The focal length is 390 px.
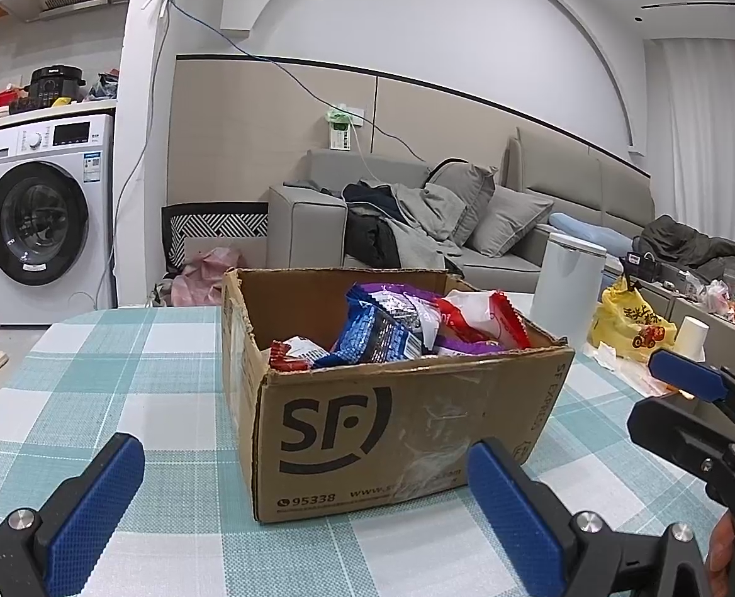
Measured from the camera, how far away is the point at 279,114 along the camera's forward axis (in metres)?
1.79

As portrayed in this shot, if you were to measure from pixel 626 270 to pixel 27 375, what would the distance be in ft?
3.97

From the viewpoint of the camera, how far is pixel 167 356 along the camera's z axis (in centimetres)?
34.9

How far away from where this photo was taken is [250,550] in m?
0.17

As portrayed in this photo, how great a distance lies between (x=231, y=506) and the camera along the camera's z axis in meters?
0.19

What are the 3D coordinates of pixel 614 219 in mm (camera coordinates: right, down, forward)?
(2017, -657, 2624)

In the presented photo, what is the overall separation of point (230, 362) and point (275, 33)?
6.726ft

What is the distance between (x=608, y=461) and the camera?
271 millimetres

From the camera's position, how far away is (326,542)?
0.594 ft

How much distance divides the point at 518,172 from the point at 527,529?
8.219 feet

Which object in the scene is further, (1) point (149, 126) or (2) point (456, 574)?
(1) point (149, 126)

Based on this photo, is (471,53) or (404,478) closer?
(404,478)

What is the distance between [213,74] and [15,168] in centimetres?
107.0

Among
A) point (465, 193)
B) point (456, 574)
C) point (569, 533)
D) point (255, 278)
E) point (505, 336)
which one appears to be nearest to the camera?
point (569, 533)

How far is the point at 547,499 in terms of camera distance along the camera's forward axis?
79 mm

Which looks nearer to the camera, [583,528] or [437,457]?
[583,528]

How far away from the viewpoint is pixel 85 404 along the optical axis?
248 millimetres

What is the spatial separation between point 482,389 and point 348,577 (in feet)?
0.40

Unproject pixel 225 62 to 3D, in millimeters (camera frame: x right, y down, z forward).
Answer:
(-662, -1219, 1610)

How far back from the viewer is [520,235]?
1782 mm

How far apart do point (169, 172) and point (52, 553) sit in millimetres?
2022

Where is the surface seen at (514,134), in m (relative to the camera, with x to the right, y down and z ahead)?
(0.997, -1.073, 2.272)

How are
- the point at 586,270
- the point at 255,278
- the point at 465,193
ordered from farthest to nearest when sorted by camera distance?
the point at 465,193, the point at 586,270, the point at 255,278
